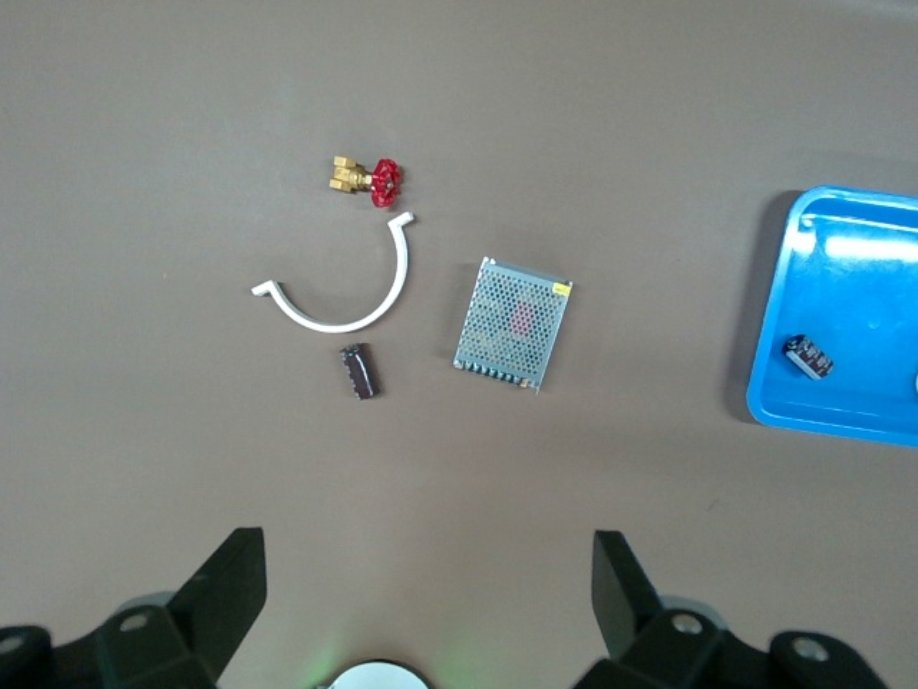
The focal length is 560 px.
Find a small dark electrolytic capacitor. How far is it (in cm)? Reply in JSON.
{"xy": [806, 356], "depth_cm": 60.7}
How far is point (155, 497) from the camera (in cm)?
69.1
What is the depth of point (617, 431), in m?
0.656
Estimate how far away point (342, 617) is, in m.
0.709
